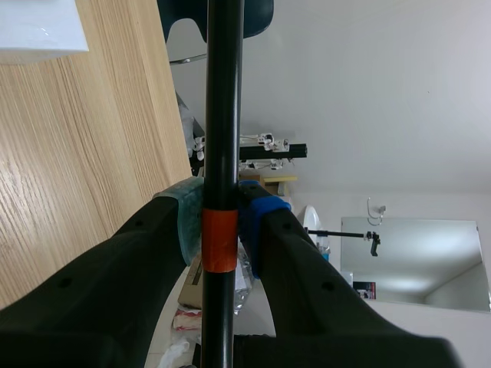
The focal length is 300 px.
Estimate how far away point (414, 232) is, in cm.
211.9
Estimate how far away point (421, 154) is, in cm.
173.4
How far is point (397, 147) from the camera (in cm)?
172.5
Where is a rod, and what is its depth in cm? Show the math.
Position in the image: (225, 14)
Endpoints: (204, 183), (237, 184)
Size in the image = √((237 - 204)² + (184 - 183)²) = 33 px
Real size ≈ 1.2 cm
Distance from the camera = focal length × real size / size in the image = 300 × 1.2 / 33 = 10.9 cm
